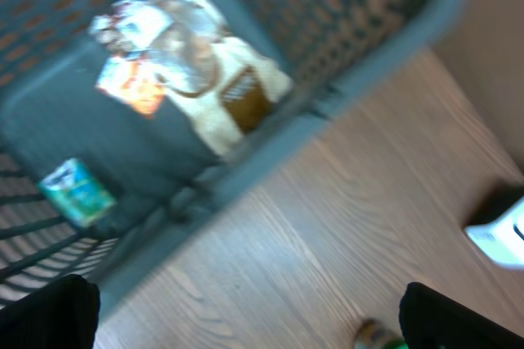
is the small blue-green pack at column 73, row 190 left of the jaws Yes
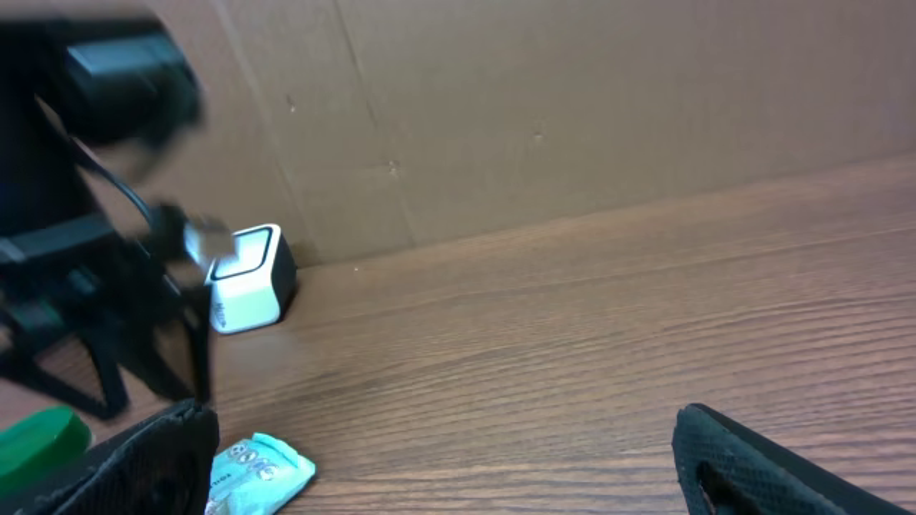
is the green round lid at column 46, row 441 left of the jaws Yes
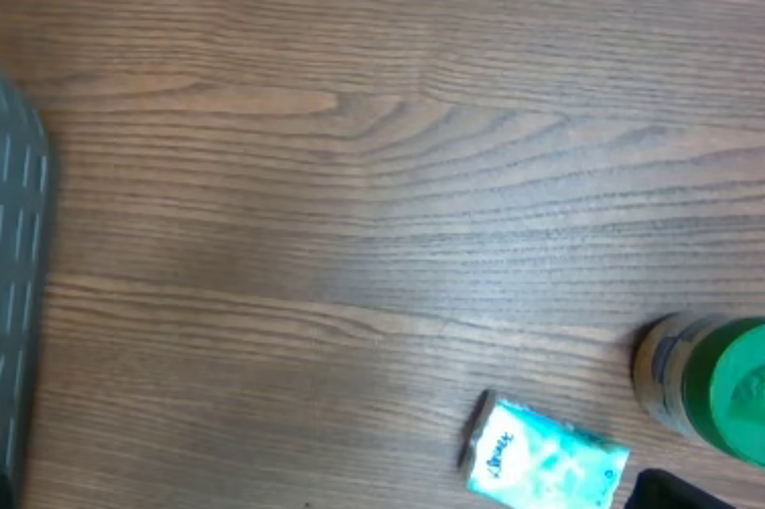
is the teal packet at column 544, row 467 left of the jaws No
